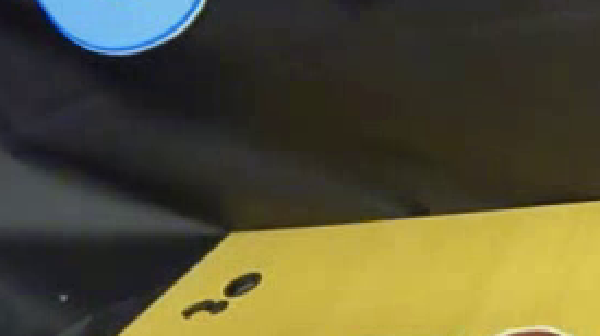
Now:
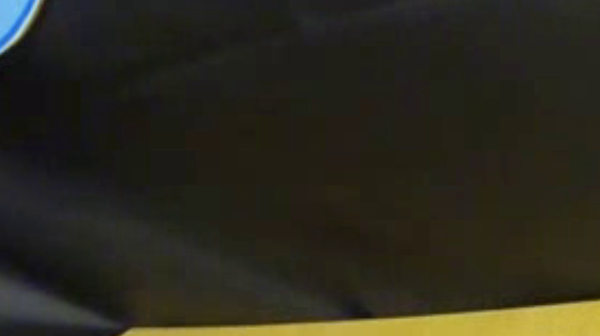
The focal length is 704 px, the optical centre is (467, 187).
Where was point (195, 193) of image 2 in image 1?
[316, 135]
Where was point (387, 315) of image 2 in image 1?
[446, 213]
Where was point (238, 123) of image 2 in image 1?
[353, 92]
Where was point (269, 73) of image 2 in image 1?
[377, 63]
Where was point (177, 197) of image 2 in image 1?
[301, 138]
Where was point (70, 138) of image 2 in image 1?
[218, 100]
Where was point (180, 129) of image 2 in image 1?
[309, 95]
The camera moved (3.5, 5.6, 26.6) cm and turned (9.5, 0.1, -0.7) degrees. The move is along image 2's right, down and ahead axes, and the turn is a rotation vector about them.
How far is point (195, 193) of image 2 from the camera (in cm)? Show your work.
In image 1: (316, 135)
Lens distortion: too large to triangulate
Depth by eye ≈ 50.6 cm
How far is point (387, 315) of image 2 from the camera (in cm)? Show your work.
In image 1: (446, 213)
Lens distortion: too large to triangulate
Depth by eye ≈ 54.3 cm
